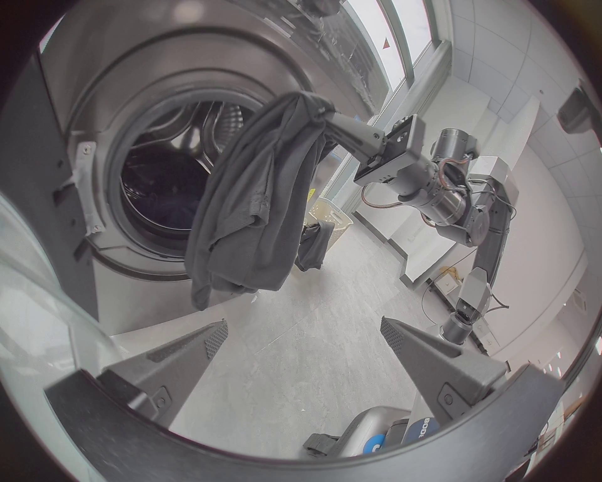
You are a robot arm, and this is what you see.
* **front-most of the point at column 257, row 206, the point at column 365, row 364:** the point at column 257, row 206
* **3D dist the point at column 257, row 206 to the point at column 255, row 363:** 0.562 meters
* **camera-to-point at column 242, row 385 distance:** 0.384 meters
* **the garment at column 251, row 201 distance from the point at column 160, row 280:** 0.323 meters
* **the point at column 242, row 385 to the point at column 312, row 110 dist:** 0.652 meters
* **deeper of the point at column 255, row 363 and the garment at column 251, row 201:** the point at column 255, row 363
